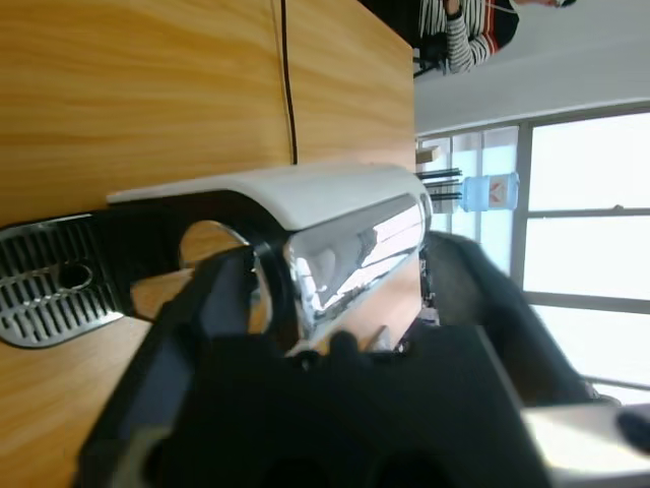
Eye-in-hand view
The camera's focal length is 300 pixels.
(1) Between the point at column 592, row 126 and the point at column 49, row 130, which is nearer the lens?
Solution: point at column 49, row 130
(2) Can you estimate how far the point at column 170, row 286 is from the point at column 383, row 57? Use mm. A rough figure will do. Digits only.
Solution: 753
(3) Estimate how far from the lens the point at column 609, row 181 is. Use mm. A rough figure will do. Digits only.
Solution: 2283
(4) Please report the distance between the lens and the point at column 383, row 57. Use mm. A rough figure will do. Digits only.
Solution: 690
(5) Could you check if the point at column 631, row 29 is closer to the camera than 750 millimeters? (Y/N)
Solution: N
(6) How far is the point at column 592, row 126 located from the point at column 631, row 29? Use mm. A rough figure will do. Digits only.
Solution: 646
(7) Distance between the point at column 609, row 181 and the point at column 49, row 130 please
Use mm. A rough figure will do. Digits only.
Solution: 3177
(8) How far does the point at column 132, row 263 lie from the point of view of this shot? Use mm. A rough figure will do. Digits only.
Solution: 212
